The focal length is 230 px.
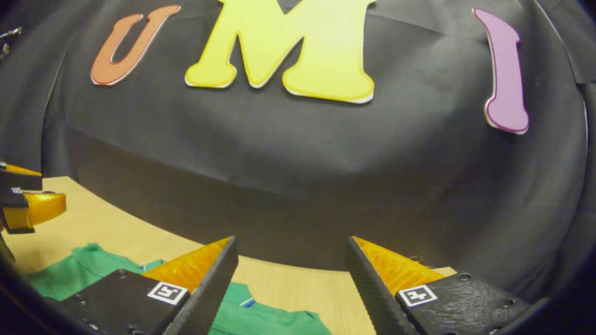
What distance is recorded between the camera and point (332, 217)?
345 millimetres

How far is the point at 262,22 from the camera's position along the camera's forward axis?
337 mm

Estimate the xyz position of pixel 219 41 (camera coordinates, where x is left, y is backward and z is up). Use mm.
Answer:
(157, -348, 278)

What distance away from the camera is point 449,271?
0.359 meters

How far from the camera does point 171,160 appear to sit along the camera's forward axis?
0.355 m

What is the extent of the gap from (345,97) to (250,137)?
0.164m

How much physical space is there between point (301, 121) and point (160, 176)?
29.1cm

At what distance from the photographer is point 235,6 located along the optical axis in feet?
1.133

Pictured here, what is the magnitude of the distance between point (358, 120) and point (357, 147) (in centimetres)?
4.7

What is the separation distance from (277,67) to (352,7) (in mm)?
215

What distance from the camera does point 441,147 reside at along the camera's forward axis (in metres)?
0.295

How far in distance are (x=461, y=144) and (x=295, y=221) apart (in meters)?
0.311

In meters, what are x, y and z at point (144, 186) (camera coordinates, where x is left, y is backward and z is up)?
(0.313, -0.374, -0.053)

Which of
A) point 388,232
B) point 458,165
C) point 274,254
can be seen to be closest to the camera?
point 458,165

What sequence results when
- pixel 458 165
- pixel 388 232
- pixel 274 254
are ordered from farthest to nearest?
pixel 274 254 → pixel 388 232 → pixel 458 165

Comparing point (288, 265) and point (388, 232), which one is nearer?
point (388, 232)

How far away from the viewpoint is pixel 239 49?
1.128 feet

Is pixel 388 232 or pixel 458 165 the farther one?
pixel 388 232

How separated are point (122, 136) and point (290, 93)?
0.377m

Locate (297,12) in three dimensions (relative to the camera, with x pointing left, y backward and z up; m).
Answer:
(0.000, -0.328, 0.341)

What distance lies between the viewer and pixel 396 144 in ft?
1.005

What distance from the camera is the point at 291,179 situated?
13.18 inches

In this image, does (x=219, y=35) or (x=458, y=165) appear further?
(x=219, y=35)
